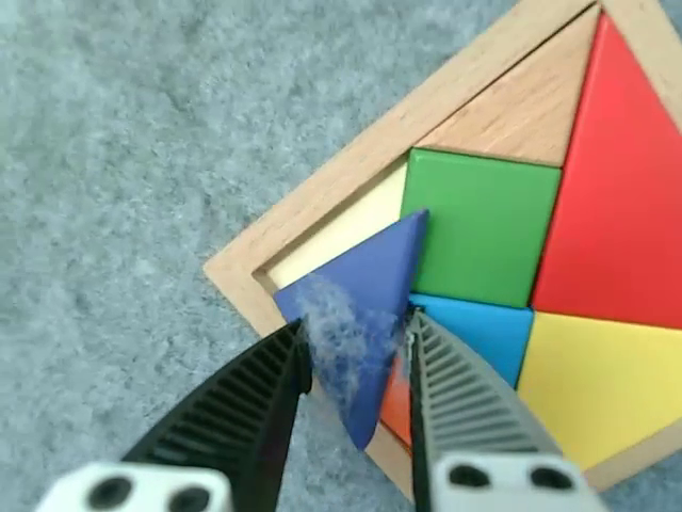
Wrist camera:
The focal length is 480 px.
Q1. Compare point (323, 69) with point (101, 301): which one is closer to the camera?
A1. point (323, 69)

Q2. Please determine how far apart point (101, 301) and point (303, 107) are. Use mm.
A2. 81

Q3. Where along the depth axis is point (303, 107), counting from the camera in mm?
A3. 121

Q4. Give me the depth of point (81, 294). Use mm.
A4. 140

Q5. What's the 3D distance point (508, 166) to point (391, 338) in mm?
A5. 48

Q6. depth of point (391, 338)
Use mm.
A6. 115

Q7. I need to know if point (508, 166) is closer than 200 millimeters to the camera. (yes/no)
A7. yes

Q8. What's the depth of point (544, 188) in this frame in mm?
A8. 112

